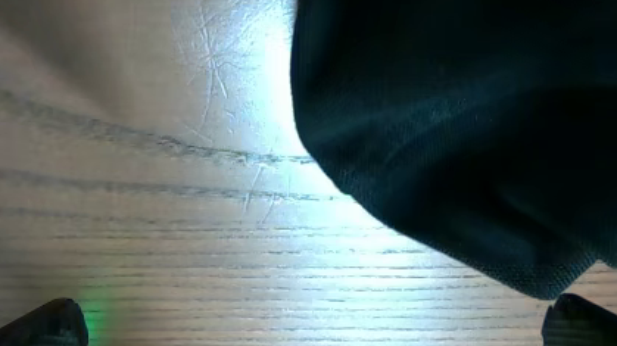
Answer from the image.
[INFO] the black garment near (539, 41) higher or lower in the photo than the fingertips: higher
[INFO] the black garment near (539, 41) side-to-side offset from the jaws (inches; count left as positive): -2
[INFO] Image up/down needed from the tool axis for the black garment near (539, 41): up
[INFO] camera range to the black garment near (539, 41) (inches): 4
